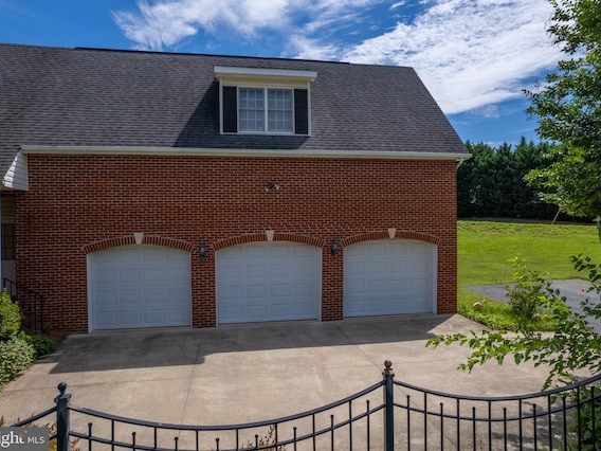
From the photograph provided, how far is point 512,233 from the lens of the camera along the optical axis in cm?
3514

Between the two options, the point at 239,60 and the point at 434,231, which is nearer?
the point at 434,231

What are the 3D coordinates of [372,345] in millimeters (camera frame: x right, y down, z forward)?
(1609, 2657, 9547)

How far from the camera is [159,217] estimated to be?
11.1 m

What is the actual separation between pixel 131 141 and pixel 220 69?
2.96 meters

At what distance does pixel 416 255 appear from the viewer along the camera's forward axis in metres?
12.5

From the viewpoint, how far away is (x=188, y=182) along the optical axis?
37.0 feet

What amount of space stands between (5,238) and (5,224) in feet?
1.22

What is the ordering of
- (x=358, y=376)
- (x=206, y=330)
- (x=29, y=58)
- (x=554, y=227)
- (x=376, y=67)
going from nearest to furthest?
(x=358, y=376) → (x=206, y=330) → (x=29, y=58) → (x=376, y=67) → (x=554, y=227)

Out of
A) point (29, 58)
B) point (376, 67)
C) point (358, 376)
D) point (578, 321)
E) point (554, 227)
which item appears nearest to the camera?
point (578, 321)

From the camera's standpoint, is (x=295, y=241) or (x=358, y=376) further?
(x=295, y=241)

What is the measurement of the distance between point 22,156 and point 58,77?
3465 millimetres

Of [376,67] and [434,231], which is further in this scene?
[376,67]

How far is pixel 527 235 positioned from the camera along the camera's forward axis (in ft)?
112

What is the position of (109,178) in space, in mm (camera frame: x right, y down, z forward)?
(-4743, -1172, 10948)

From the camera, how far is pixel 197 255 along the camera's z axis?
11334 mm

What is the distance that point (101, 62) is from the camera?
13564 millimetres

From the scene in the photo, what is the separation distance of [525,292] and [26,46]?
1652 centimetres

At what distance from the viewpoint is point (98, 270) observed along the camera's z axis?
11147 mm

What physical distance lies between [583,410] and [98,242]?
34.0 feet

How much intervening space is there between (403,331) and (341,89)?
26.4 ft

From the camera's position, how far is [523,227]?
1464 inches

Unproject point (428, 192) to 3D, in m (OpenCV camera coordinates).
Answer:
(3.67, -0.96, 12.34)
